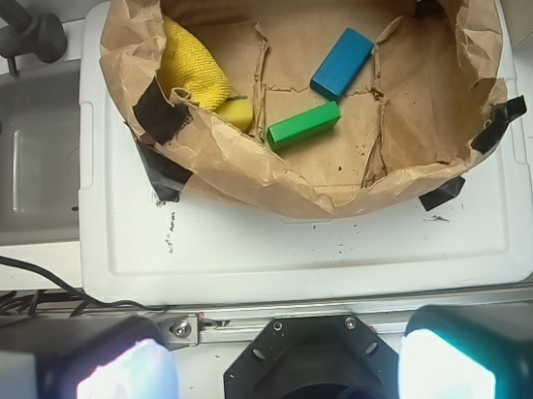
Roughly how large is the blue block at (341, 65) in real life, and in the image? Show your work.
Physical size ≈ 6.5 cm
Edges: (322, 94), (362, 35)
Apparent size = sqrt((362 - 322)^2 + (94 - 35)^2) = 71 px
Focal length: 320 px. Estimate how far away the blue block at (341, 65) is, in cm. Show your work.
Depth = focal length * physical size / apparent size = 320 * 6.5 / 71 = 29.3 cm
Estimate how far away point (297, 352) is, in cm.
23.7
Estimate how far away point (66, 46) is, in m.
0.30
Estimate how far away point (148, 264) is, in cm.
28.3
